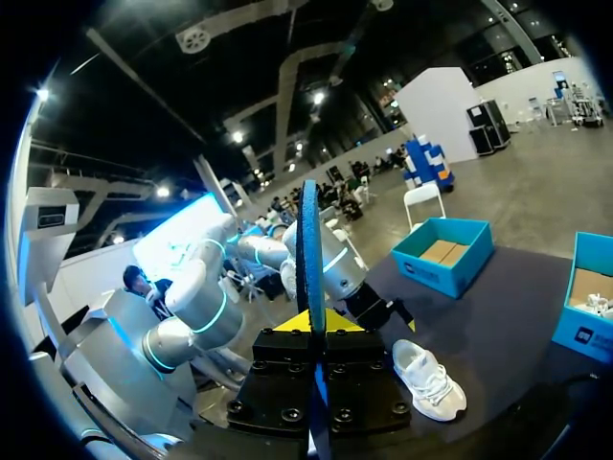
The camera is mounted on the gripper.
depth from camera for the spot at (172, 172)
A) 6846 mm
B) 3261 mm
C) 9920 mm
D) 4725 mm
D
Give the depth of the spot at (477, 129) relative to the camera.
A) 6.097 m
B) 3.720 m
B
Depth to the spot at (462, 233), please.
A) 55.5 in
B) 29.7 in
B
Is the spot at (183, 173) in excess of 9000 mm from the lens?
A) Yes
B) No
B
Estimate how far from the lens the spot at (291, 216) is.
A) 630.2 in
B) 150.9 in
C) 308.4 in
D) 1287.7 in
B
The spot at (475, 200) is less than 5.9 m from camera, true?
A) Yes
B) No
A
